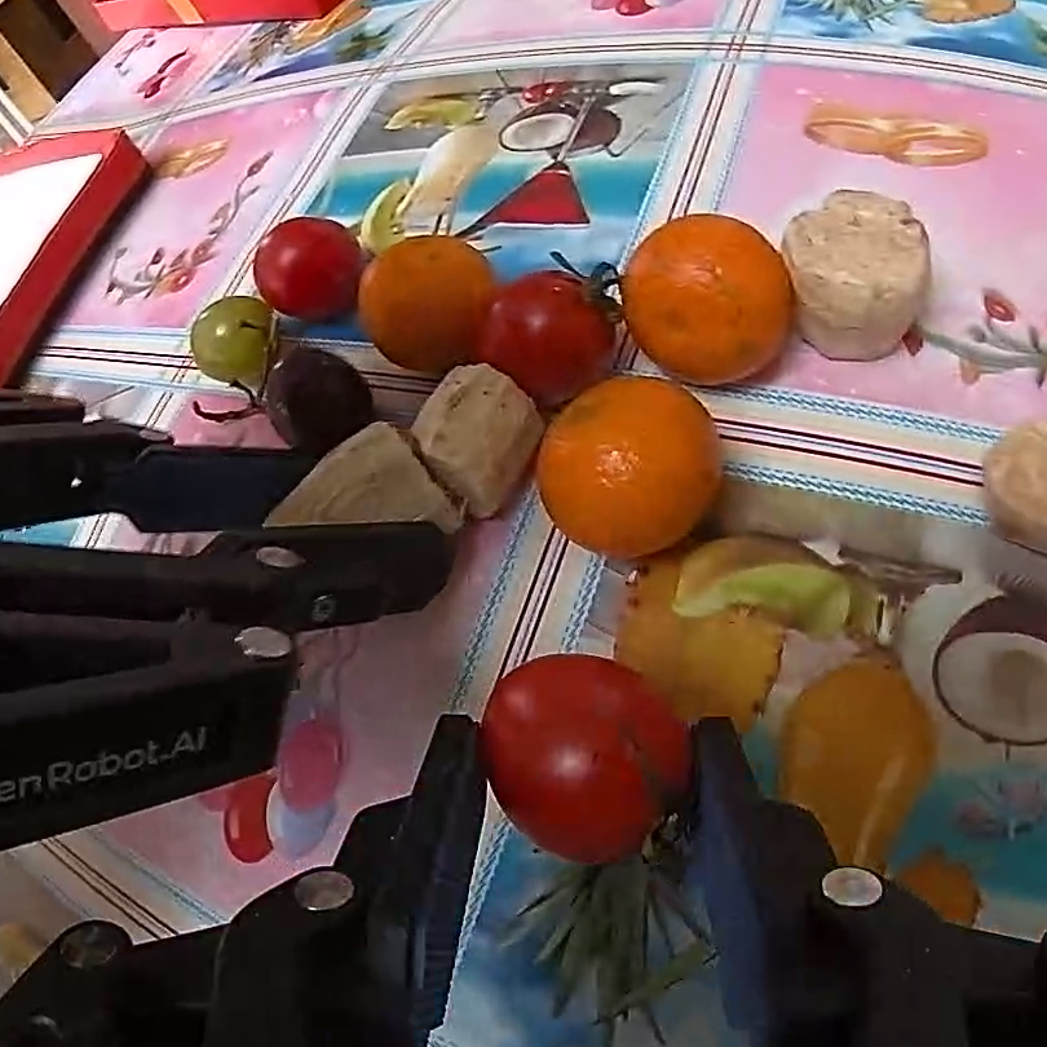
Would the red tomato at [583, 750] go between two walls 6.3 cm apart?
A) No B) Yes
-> B)
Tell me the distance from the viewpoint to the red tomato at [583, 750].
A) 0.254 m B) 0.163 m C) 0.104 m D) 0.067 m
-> C)
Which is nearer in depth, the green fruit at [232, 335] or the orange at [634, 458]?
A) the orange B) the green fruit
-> A)
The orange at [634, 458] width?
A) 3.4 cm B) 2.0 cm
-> A)
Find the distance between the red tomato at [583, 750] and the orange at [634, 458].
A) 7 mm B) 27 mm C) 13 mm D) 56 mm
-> D)
